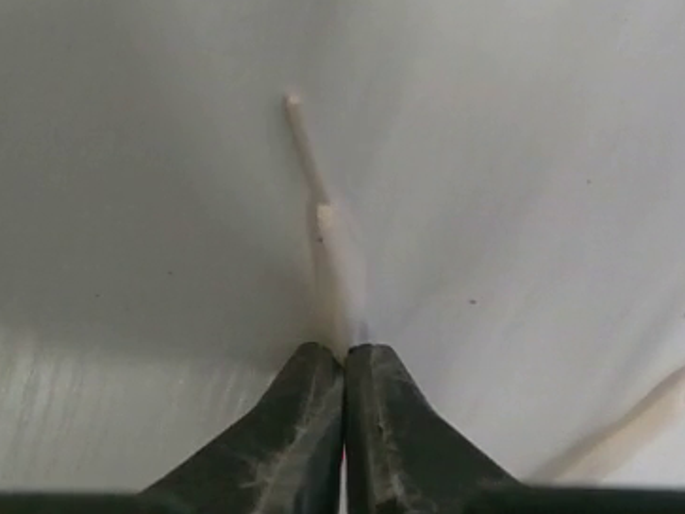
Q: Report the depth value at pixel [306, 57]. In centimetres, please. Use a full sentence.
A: From the lens, pixel [306, 57] is about 11.8 cm away.
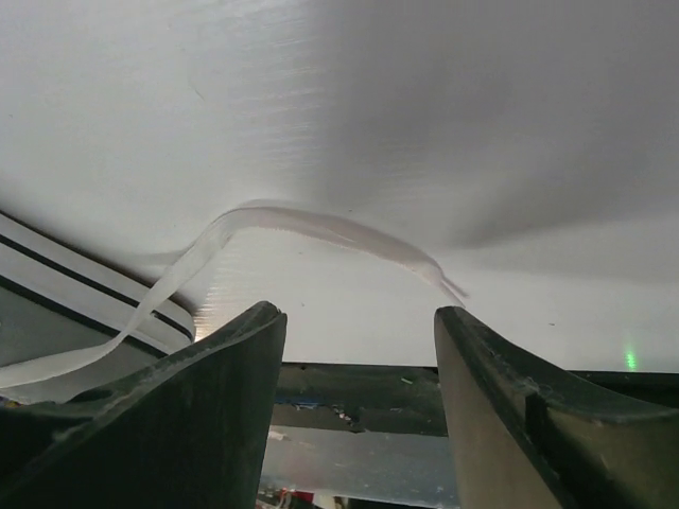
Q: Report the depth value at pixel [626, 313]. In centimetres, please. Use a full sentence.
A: From the lens, pixel [626, 313] is about 17.4 cm away.
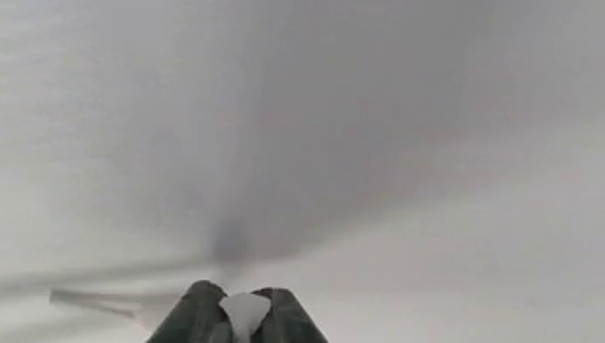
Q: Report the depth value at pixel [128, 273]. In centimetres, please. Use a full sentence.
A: From the lens, pixel [128, 273] is about 15.2 cm away.
